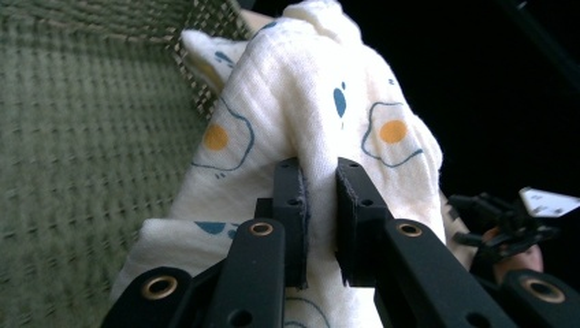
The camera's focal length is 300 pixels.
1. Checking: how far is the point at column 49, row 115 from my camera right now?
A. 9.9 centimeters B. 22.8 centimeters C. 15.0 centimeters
B
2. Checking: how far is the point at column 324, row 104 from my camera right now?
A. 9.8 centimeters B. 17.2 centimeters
A
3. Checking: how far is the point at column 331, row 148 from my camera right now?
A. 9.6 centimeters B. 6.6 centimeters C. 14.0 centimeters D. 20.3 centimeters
A
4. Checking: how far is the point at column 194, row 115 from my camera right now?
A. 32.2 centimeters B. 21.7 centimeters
A
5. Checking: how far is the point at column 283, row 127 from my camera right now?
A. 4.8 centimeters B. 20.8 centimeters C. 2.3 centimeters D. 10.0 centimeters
D
